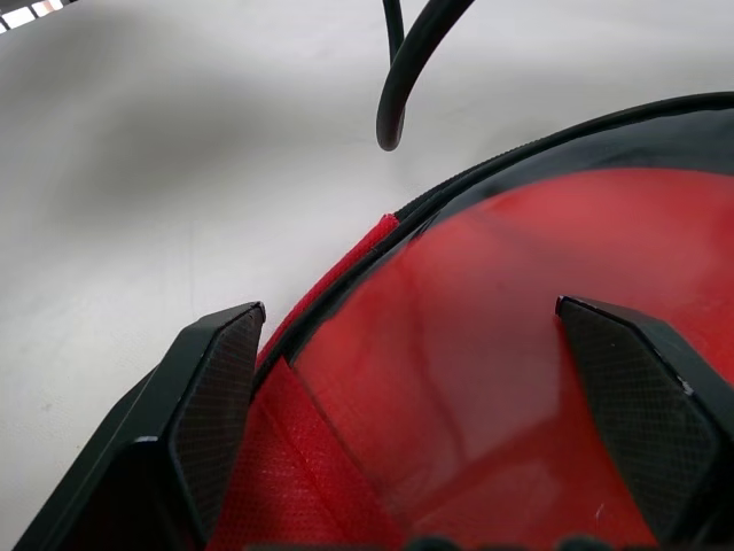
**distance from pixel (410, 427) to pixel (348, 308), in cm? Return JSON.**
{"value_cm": 3.2}

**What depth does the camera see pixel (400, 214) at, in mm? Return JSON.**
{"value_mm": 128}

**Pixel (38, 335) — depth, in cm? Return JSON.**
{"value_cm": 15.8}

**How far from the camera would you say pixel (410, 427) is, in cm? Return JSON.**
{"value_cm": 9.5}

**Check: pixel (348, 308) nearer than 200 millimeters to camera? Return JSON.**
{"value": true}

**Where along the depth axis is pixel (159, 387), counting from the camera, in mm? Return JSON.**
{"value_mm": 65}

